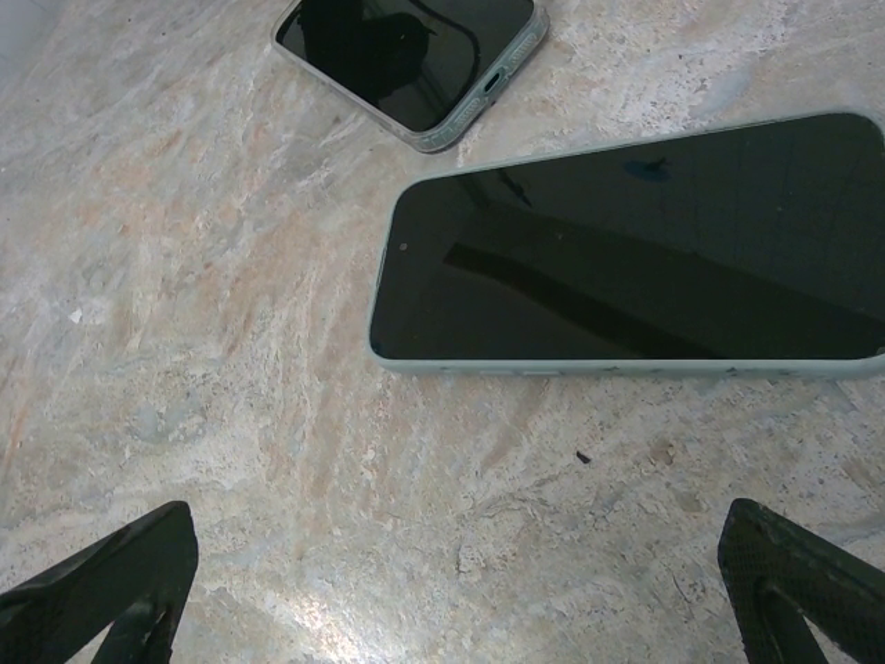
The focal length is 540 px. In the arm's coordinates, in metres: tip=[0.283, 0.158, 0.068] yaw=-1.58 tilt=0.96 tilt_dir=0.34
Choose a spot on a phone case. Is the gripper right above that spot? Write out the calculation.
Phone case: pixel (440, 137)
Going straight down, the gripper lands at: (559, 545)
Error right in the image ≈ -0.031 m
Error up in the image ≈ 0.148 m
Image right, in the arm's axes = (cos(yaw), sin(yaw)) = (cos(-1.58), sin(-1.58)) = (-0.009, -1.000)
Image up, in the arm's axes = (-sin(yaw), cos(yaw)) = (1.000, -0.009)
Move = error right × image right + error up × image up = -0.031 × (-0.009, -1.000) + 0.148 × (1.000, -0.009) = (0.148, 0.030) m
New position = tip + move = (0.283, 0.158) + (0.148, 0.030) = (0.431, 0.188) m
Length of the move = √(0.148² + 0.030²) = 0.151 m
Lined up (within 0.02 m)? 0.151 ≥ 0.02, so no
